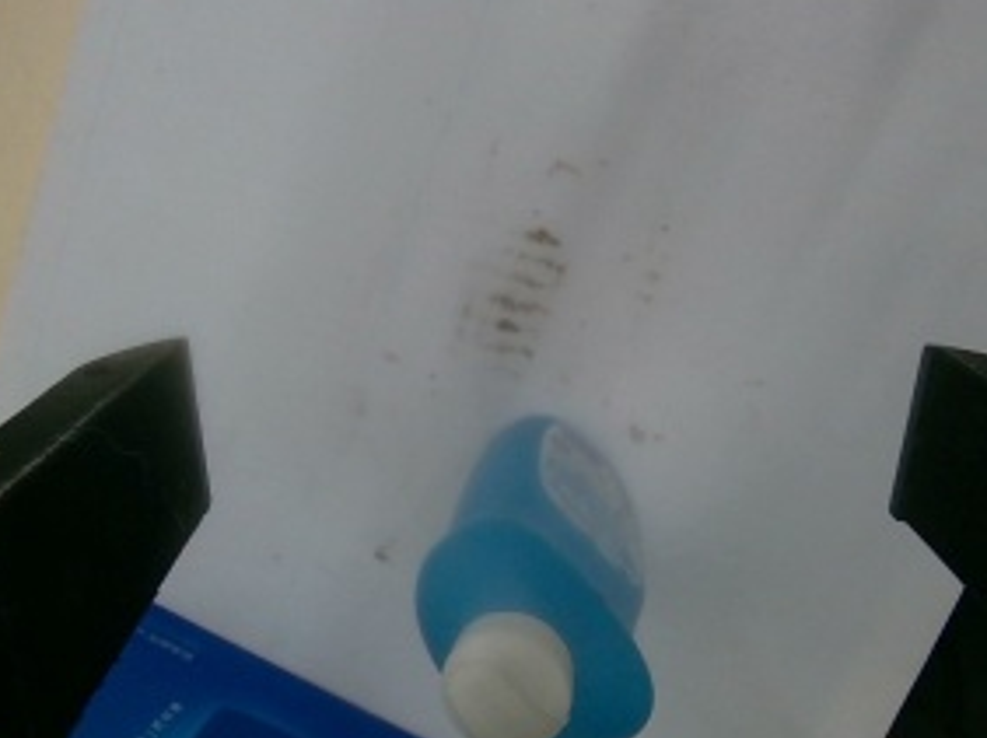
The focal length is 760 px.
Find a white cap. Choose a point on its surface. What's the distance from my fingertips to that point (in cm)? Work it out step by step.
Where the fingertips would meet: pixel (537, 397), depth: about 11.4 cm
White cap: pixel (505, 669), depth: about 18.4 cm
Ahead = object depth - fingertip depth = 18.4 - 11.4 = 7.0 cm
Right of the fingertips: about -0.2 cm
Down from the fingertips: about 7.1 cm
Distance = sqrt(ahead^2 + right^2 + down^2) = sqrt(7.0^2 + (-0.2)^2 + 7.1^2) = 10.0 cm
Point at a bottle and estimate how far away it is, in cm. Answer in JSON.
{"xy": [530, 571], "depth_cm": 21.2}
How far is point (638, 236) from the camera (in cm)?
35.2
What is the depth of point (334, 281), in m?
0.381
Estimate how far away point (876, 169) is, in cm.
33.0
